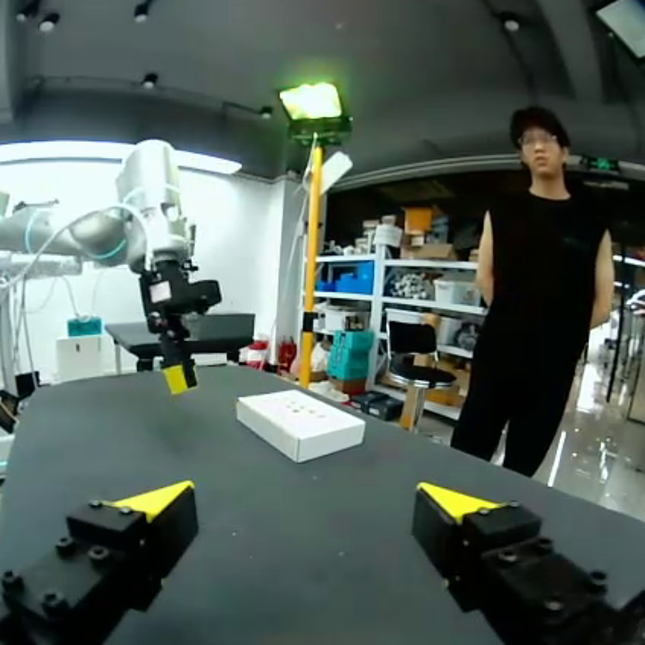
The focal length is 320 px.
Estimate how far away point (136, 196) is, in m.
0.399
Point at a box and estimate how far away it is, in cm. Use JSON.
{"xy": [300, 423], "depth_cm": 51.3}
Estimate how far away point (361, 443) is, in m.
0.554
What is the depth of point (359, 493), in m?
0.397
